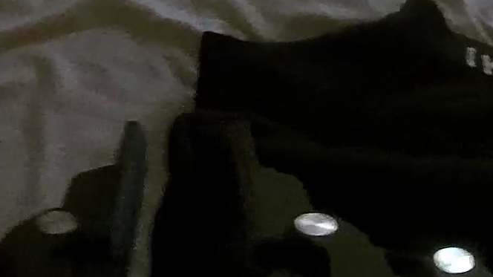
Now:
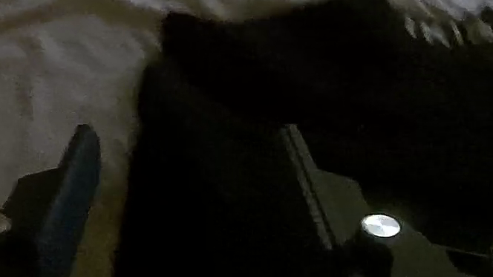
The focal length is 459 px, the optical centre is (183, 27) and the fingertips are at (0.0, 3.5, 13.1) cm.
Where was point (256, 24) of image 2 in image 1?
[304, 50]
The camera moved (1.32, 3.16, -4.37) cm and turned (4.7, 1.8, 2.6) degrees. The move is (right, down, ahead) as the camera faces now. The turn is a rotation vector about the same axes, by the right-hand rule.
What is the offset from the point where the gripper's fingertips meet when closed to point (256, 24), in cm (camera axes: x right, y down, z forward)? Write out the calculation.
In image 1: (304, 50)
Lens distortion: small
Without the rotation = (304, 50) rotated by (-4.7, -1.8, -2.6) degrees = (291, 82)
Disparity in y = 82 - 24 = 58 px
Pixels from centre = 82 - 27 = 55 px
Depth = (focal length * move down - pixels from centre * move ahead) / disparity = (459 * 3.16 - 55 * (-4.37)) / 58 = (1450.44 - (-240.35)) / 58 = 1690.79 / 58 = 29.2 cm
Right of the camera = (x - centre x) * depth / focal length = (256 - 183) * 29.2 / 459 = 4.6 cm
Down from the camera = (y - centre y) * depth / focal length = (24 - 27) * 29.2 / 459 = -0.2 cm
From the fingertips = (right, down, depth) - fingertips = (4.6, -0.2, 29.2) - (0.0, 3.5, 13.1) = (4.6, -3.7, 16.1) cm
Between the fingers? no
